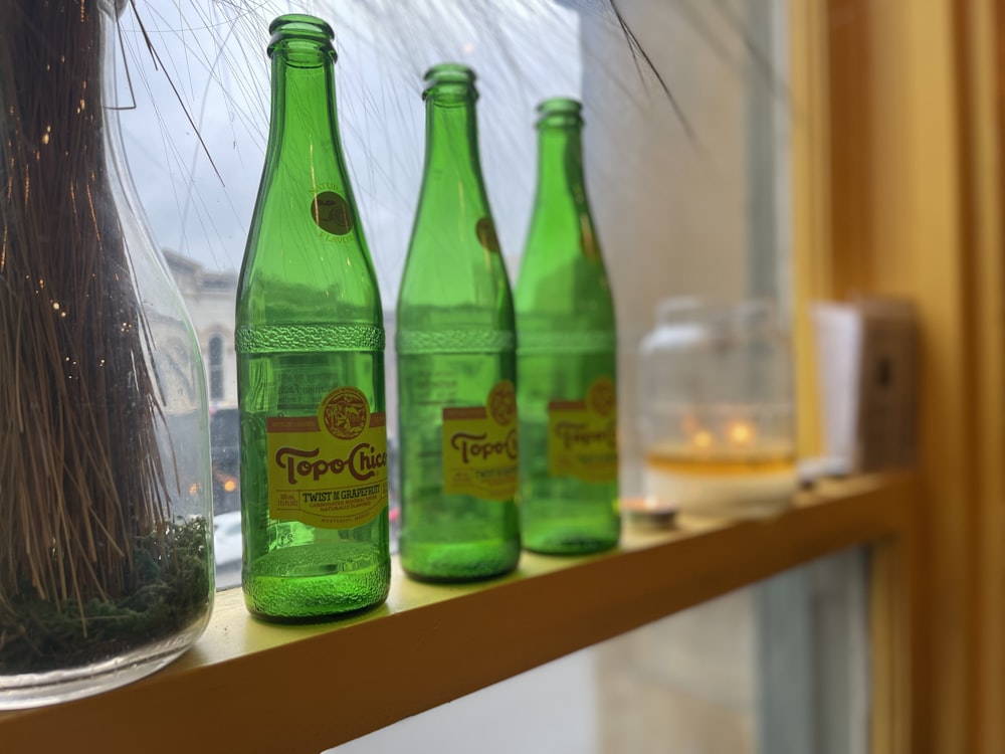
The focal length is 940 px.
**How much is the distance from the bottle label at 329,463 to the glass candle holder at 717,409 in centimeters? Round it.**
around 39 cm

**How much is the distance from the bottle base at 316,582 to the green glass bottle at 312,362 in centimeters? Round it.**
around 9 cm

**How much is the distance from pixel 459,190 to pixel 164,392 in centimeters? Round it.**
around 17 cm

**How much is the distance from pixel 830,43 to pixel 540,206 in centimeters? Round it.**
around 38 cm

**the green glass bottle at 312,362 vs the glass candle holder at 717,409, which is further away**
the glass candle holder

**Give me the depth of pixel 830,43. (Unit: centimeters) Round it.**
around 75 cm

